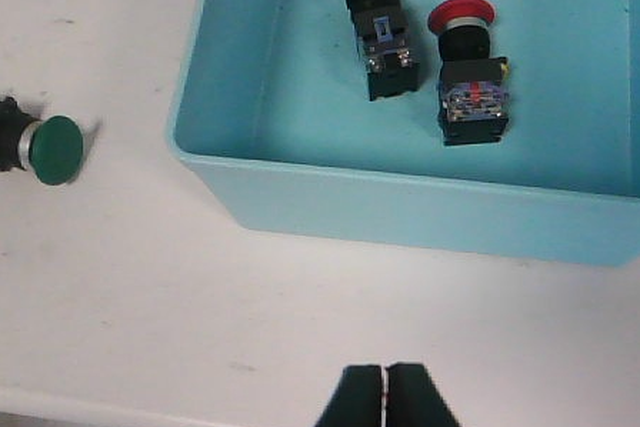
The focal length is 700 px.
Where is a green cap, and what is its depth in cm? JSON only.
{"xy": [57, 144], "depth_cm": 37.7}
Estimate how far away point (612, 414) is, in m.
0.351
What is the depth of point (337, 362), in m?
0.360
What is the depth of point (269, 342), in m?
0.363
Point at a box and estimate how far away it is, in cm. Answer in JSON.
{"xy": [616, 152], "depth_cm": 39.3}
